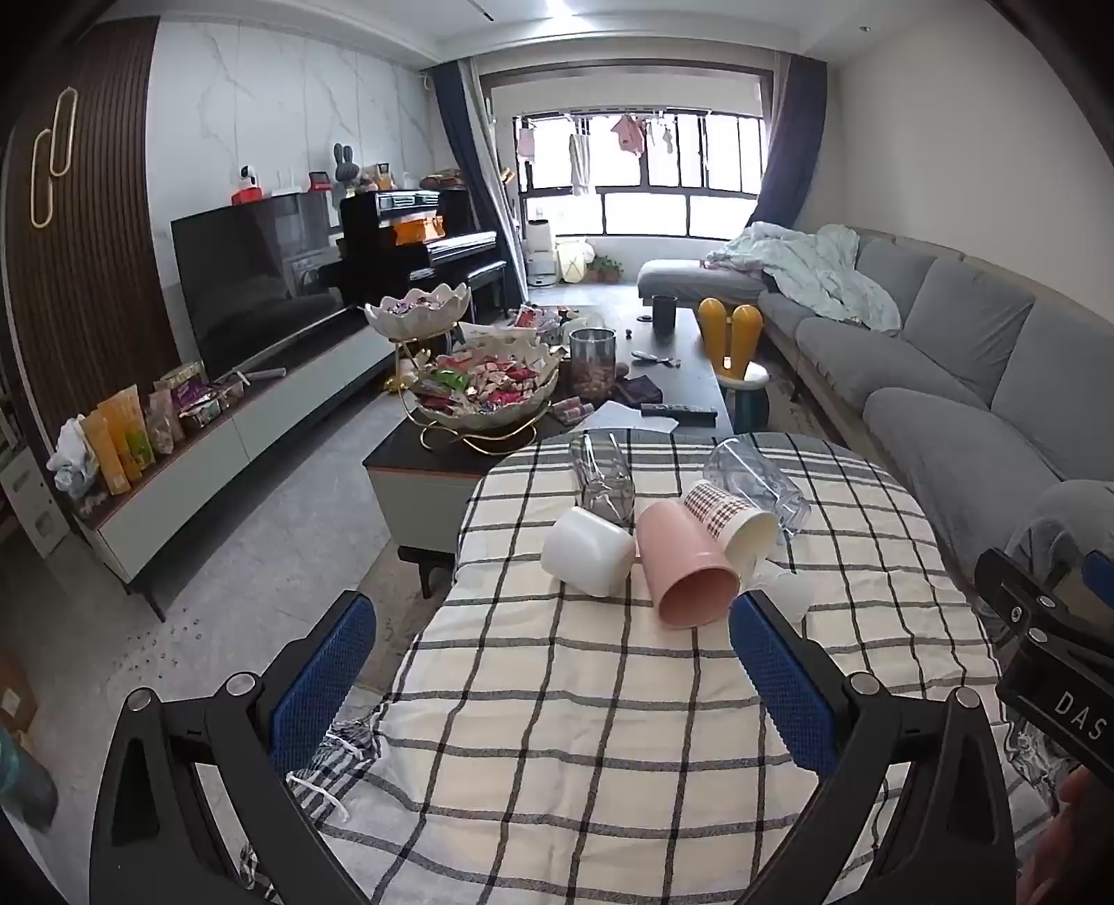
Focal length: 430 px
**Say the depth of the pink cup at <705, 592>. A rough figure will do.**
34cm

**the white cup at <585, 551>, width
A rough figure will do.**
8cm

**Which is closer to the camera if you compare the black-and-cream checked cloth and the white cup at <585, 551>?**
the black-and-cream checked cloth

